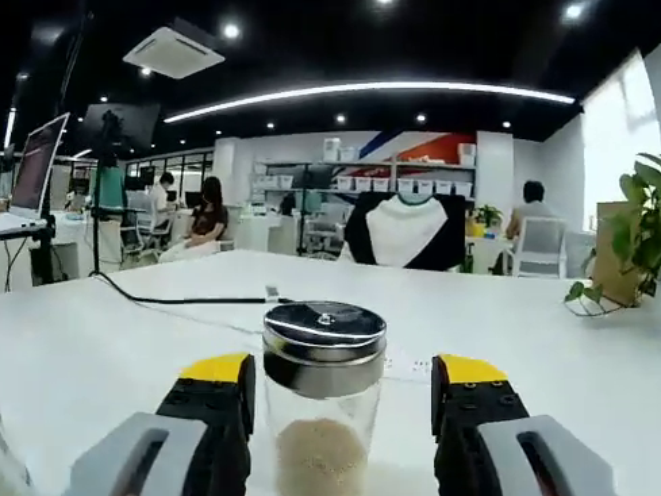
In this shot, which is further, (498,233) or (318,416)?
(498,233)

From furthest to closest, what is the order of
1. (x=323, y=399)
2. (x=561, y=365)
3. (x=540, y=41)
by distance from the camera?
(x=540, y=41)
(x=561, y=365)
(x=323, y=399)

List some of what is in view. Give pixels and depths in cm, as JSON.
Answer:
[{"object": "metal shaker lid", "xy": [325, 349], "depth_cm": 9.6}, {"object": "white table", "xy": [562, 379], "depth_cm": 21.4}]

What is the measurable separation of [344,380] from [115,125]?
6.684 feet

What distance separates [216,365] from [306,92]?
404.5 centimetres

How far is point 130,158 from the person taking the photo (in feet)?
15.778

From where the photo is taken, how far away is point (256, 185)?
5.224 m

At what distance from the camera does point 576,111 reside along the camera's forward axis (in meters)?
2.523

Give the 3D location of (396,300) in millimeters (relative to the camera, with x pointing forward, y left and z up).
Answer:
(535, -127, -103)

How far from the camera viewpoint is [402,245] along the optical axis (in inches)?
37.11

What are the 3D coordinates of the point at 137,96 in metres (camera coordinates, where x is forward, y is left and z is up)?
(3.212, 3.057, 2.273)

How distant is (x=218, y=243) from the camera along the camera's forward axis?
2.311 metres

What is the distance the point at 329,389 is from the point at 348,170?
16.874 ft

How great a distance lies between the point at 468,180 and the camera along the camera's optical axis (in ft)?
14.050

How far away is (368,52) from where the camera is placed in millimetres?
2825

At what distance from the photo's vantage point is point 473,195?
4217 millimetres

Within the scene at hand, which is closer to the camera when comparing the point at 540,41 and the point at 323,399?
the point at 323,399

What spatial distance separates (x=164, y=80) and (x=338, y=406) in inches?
185.76
